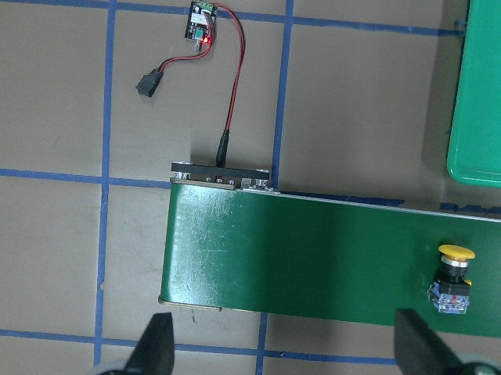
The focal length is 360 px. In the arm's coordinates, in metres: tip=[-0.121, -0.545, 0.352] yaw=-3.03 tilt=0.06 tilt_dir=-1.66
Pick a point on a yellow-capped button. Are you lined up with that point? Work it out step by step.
Yellow-capped button: at (456, 253)
Spot straight below the gripper: (262, 223)
Gap right in the picture ≈ 0.231 m
Gap up in the picture ≈ -0.039 m
Picture right, in the arm's axes = (cos(yaw), sin(yaw)) = (cos(-3.03), sin(-3.03)) = (-0.994, -0.111)
Picture up, in the arm's axes = (-sin(yaw), cos(yaw)) = (0.111, -0.994)
Move = gap right · picture right + gap up · picture up = 0.231 · (-0.994, -0.111) + (-0.039) · (0.111, -0.994) = (-0.234, 0.013) m
New position = tip + move = (-0.121, -0.545) + (-0.234, 0.013) = (-0.355, -0.532) m
Length of the move = √((-0.234)² + 0.013²) = 0.234 m
Lined up (within 0.02 m)? 0.234 ≥ 0.02, so no
